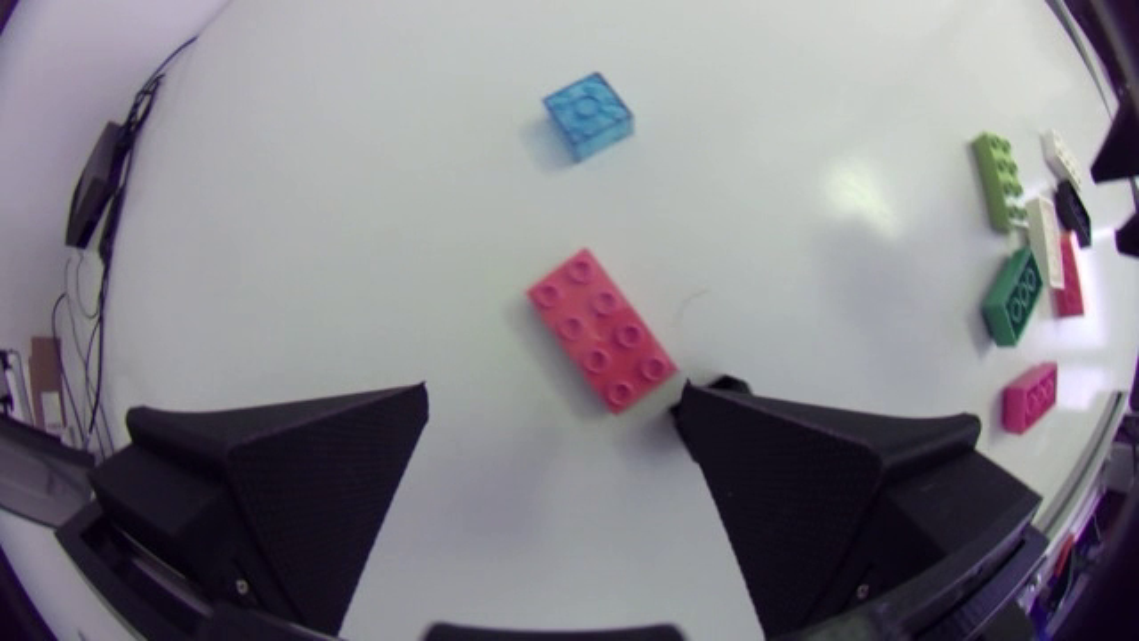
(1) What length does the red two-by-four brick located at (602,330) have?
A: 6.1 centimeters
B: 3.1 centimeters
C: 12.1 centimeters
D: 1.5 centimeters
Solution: A
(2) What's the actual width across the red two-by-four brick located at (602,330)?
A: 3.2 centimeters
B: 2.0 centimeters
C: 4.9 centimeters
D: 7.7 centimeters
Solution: A
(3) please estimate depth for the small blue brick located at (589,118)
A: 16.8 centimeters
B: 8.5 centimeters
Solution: A
